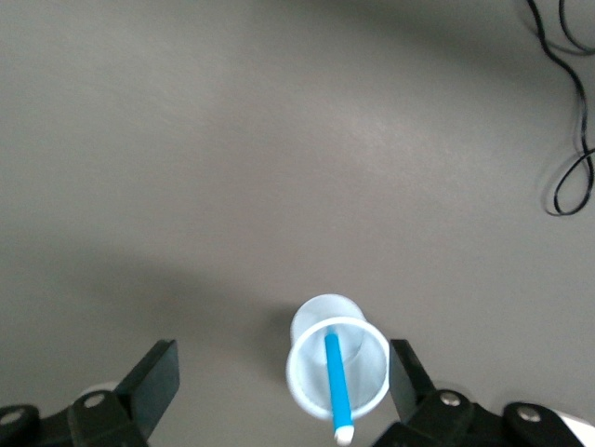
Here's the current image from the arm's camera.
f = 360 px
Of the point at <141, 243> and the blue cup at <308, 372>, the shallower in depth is the blue cup at <308, 372>.
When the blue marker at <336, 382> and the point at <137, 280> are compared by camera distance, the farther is the point at <137, 280>.
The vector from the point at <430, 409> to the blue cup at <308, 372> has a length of 25.3 centimeters.
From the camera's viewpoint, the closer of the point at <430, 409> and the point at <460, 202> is the point at <430, 409>.
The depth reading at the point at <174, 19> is 37.3 centimeters.
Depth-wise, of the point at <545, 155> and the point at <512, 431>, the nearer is the point at <512, 431>.
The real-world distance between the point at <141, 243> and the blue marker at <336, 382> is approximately 24.6 centimeters.
